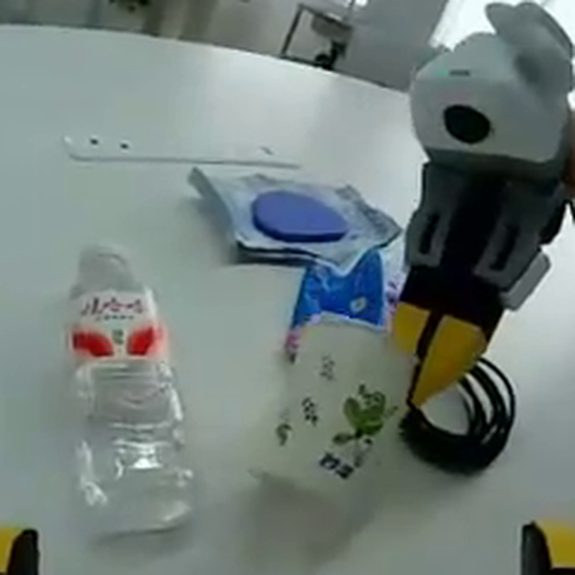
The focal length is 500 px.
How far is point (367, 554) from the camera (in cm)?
25.0
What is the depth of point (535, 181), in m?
0.23
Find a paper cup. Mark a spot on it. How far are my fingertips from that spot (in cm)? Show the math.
Where the fingertips would meet: pixel (271, 507), depth ≈ 12.4 cm
Paper cup: pixel (350, 376), depth ≈ 22.4 cm
Forward = object depth − fingertip depth = 22.4 − 12.4 = 10.0 cm
Right of the fingertips ≈ 3.4 cm
Down from the fingertips ≈ -2.2 cm
Distance = √(forward² + right² + down²) = √(10.0² + 3.4² + (-2.2)²) = 10.8 cm
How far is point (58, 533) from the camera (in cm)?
20.0
